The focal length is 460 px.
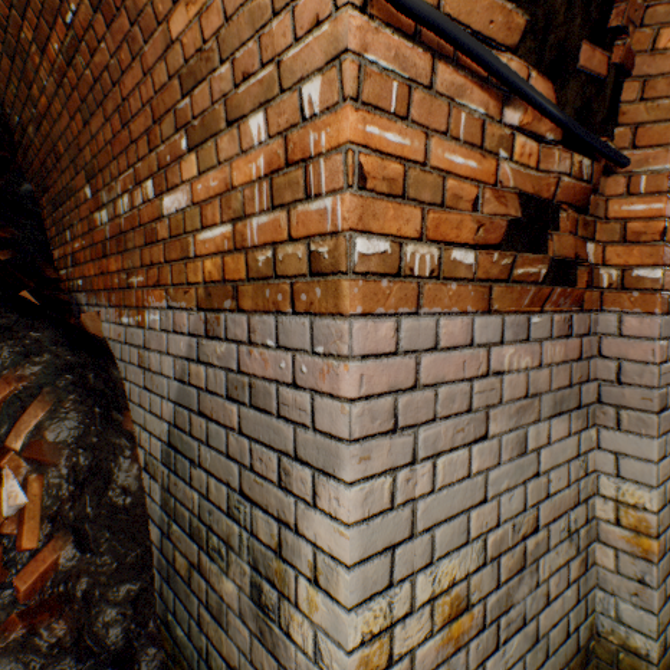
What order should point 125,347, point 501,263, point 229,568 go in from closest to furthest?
point 501,263 → point 229,568 → point 125,347

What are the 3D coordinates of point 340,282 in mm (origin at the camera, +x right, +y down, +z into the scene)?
(14, -121, 1020)

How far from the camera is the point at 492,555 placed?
143 centimetres

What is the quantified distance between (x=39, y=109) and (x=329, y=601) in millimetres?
3557

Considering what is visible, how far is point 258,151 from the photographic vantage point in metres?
1.24

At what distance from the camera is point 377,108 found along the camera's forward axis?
980mm

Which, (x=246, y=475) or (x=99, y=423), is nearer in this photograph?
(x=246, y=475)

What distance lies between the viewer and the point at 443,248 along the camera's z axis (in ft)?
3.86

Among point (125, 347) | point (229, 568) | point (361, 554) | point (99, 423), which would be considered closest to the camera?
point (361, 554)

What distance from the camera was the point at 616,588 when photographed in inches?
72.7

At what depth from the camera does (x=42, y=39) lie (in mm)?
2488

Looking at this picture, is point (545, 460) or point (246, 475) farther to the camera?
point (545, 460)

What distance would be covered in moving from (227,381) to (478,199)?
94cm

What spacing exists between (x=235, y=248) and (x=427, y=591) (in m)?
1.08

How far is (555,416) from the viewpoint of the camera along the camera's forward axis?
1637 millimetres

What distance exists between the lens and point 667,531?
1.81 meters

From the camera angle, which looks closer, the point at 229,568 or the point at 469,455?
the point at 469,455

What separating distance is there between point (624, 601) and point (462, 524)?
1040 mm

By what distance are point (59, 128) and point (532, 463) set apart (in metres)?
3.33

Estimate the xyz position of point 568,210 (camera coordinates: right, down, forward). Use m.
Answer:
(0.82, -0.44, 1.53)

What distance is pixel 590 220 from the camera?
170 cm

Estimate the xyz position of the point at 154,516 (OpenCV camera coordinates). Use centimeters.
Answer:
(-77, 77, 213)

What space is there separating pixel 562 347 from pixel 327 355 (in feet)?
3.33
